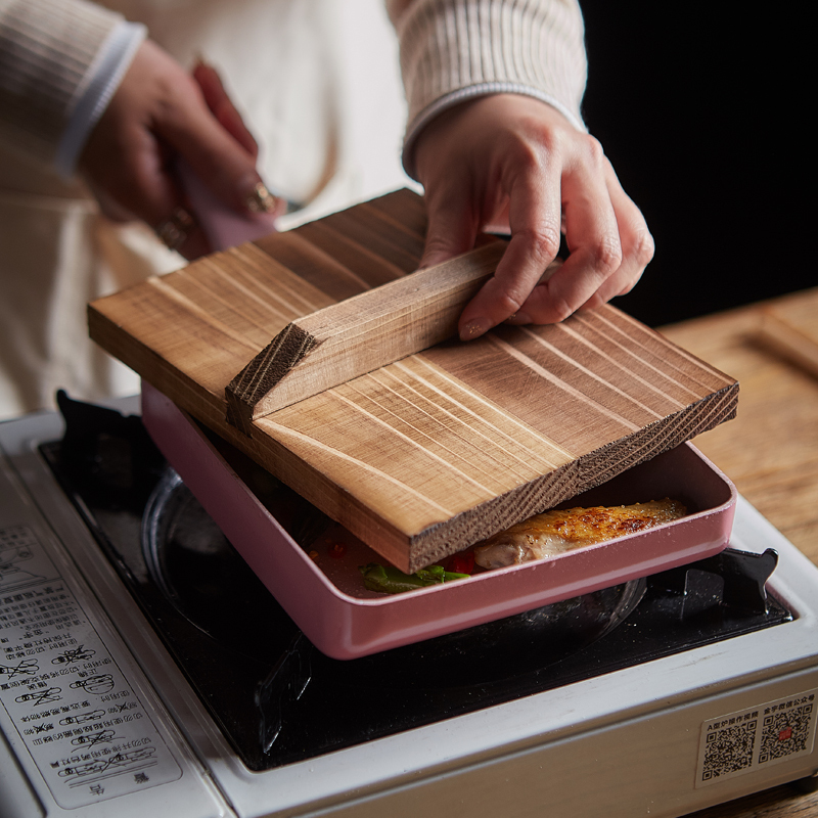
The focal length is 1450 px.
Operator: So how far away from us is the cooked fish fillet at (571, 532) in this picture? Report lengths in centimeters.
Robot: That's 51.5 centimeters.
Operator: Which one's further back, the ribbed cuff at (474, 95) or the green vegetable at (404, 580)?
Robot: I think the ribbed cuff.
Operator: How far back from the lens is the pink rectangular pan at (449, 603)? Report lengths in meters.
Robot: Roughly 0.465 meters.
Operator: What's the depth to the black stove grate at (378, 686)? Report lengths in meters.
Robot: 0.513 meters from the camera.
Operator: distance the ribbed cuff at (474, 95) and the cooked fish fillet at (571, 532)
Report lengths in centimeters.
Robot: That's roughly 22.3 centimeters.
